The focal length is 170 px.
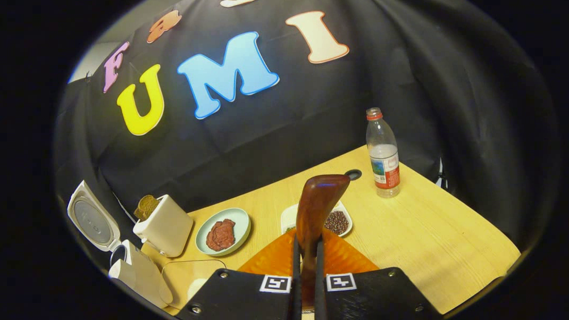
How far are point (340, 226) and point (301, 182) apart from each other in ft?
0.84

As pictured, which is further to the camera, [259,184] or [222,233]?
[259,184]

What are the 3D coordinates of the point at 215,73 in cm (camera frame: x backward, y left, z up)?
(-51.3, 26.7, 35.5)

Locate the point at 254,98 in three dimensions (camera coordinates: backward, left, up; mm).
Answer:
(-555, 108, 243)

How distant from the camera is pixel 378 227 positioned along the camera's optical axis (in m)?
0.26

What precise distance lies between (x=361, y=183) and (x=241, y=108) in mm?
474

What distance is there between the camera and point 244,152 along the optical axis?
0.62 meters

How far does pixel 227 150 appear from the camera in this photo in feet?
2.03

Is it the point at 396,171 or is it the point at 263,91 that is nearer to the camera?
the point at 396,171

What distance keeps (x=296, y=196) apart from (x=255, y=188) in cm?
25.2

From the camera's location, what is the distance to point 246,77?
528mm

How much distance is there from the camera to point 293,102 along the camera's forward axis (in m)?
0.56

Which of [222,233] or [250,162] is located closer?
[222,233]

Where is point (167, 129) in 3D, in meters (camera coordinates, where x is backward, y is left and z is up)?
(-0.568, 0.488, 0.134)

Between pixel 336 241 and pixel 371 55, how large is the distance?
68.1 centimetres

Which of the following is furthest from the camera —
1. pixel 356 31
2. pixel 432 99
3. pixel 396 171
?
pixel 356 31

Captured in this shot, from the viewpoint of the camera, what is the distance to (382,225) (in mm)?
263

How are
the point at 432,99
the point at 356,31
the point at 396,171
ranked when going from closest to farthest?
the point at 396,171 → the point at 432,99 → the point at 356,31

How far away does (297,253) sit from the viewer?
98 mm

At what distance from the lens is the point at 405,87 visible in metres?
0.44

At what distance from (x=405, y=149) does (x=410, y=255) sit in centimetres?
49.3

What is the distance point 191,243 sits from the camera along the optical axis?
0.44 meters

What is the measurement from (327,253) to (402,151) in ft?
2.02
